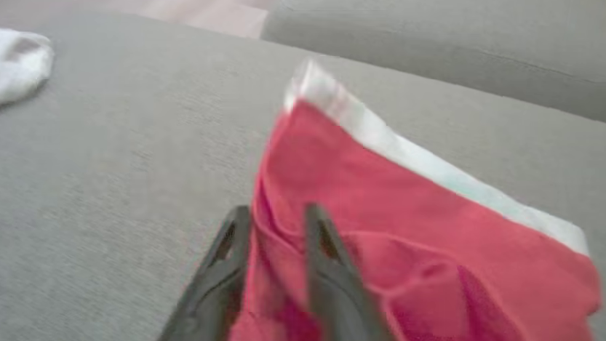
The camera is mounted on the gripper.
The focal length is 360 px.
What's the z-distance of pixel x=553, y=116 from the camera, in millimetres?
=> roughly 325 millimetres
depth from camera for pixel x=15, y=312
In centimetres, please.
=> roughly 18.7 centimetres
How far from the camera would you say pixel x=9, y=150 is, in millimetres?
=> roughly 259 millimetres
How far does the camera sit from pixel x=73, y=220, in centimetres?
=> roughly 22.2 centimetres
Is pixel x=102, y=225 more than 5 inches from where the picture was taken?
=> yes
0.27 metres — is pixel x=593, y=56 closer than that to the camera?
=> no
